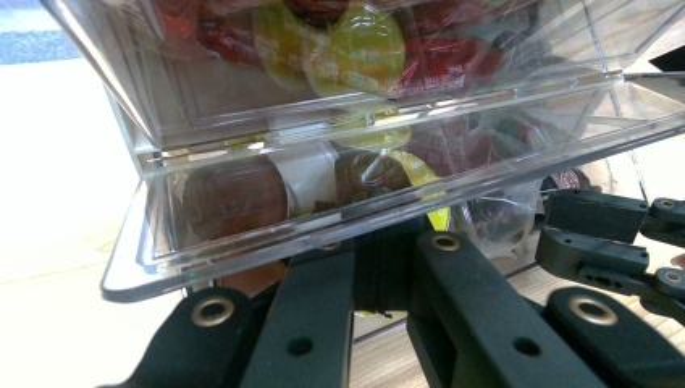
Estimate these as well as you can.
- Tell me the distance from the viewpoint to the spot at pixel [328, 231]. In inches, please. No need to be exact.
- 3 inches
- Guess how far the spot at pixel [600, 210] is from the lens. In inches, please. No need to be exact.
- 7 inches
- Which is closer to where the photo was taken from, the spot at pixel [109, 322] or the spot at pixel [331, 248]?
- The spot at pixel [331, 248]
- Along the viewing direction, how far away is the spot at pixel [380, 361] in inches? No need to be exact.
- 8 inches
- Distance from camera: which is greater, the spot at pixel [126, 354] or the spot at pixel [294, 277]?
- The spot at pixel [126, 354]
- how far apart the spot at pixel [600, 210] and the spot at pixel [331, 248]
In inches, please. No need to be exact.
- 6 inches
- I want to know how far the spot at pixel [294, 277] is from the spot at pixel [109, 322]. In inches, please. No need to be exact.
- 7 inches
